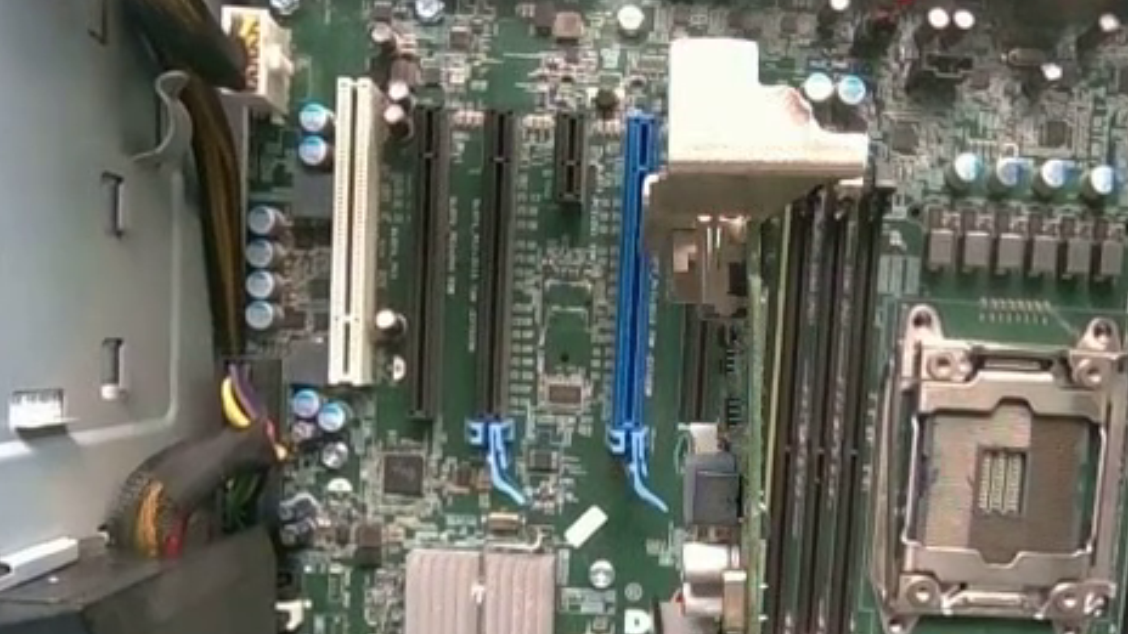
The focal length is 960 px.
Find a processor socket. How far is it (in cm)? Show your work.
Location: (1002, 436)
Edge pixels: (988, 615), (1007, 343)
Span in pixels = √((1007 − 988)² + (615 − 343)²) = 273 px
Real span ≈ 8.3 cm
Distance from the camera = focal length × real span / span in pixels = 960 × 8.3 / 273 = 29.2 cm
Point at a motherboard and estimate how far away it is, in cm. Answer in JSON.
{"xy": [927, 423], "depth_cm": 29.0}
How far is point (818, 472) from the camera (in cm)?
29.1
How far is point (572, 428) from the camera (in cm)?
29.0
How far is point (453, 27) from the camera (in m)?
0.277
